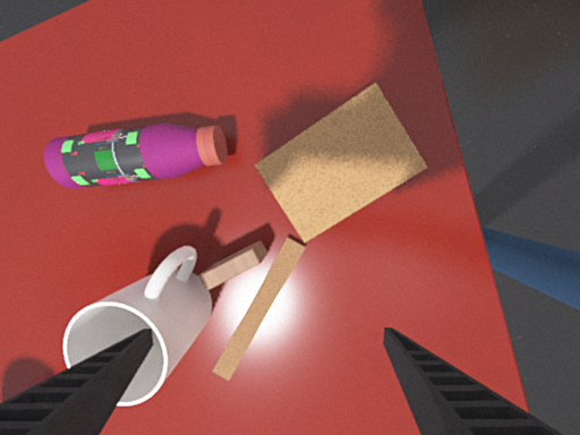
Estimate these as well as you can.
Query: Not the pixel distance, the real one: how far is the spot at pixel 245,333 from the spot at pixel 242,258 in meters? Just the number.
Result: 0.08
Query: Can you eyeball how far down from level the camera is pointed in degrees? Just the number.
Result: 81
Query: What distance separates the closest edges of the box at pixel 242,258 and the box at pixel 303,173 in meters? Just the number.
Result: 0.03
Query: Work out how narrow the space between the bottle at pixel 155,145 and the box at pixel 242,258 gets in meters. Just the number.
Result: 0.07
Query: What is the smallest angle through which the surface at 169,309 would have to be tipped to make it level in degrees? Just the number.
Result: 89
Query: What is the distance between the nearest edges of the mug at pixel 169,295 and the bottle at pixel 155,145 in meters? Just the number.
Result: 0.06
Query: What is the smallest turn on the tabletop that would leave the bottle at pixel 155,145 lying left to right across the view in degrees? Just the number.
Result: 6
